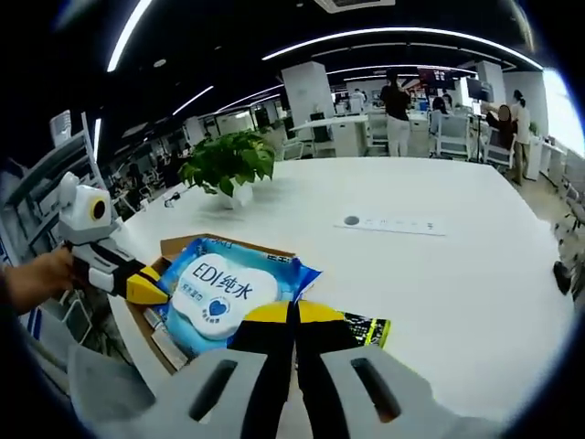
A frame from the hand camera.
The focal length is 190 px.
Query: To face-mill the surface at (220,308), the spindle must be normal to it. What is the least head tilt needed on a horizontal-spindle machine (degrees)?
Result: Around 78°
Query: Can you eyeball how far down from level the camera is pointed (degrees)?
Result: Around 31°
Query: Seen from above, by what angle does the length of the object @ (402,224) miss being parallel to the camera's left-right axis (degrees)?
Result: Around 24°
